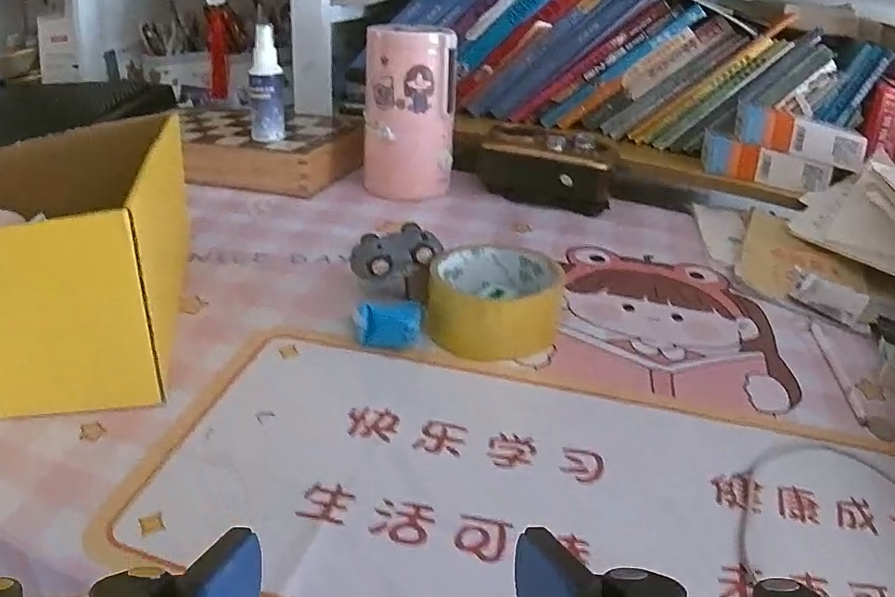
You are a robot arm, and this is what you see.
Sliding the pink cup straight sideways in the image until it meets the spray bottle at column 266, row 87, which direction would it travel: left or right?
a) right b) left
b
After a 90-degree clockwise rotation of the image, is the pink cup positioned above or below the spray bottle at column 266, row 87?
a) above b) below
b
